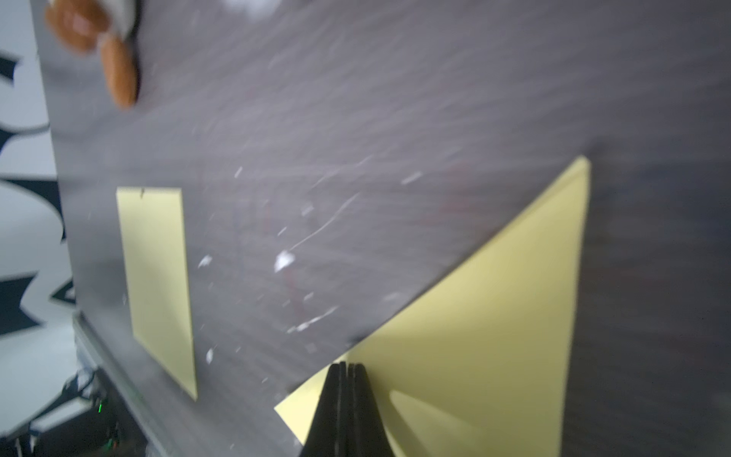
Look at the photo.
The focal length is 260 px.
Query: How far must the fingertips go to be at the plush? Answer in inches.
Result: 9.6 inches
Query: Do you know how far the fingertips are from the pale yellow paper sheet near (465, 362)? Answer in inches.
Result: 1.7 inches
